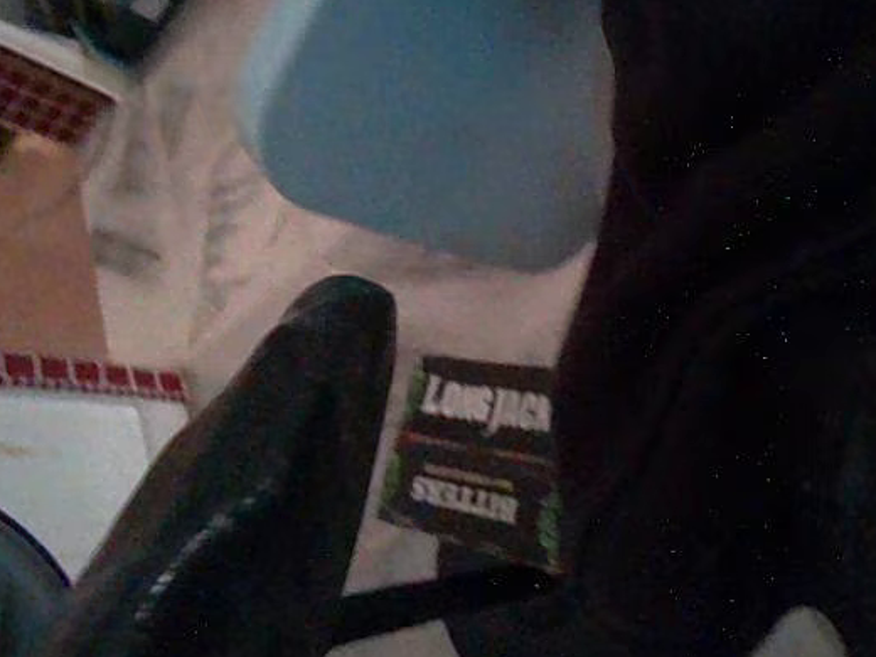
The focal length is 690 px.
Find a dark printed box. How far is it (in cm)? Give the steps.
Position in the image: (479, 462)
Edges: (467, 546), (487, 363)
Span in the image = √((487 - 467)² + (546 - 363)²) = 184 px
Actual span ≈ 19.2 cm
Distance from the camera = focal length · actual span / span in the image = 690 · 19.2 / 184 = 72.0 cm
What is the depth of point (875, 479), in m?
0.069
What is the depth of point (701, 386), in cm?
9.3
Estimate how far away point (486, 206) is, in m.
0.286
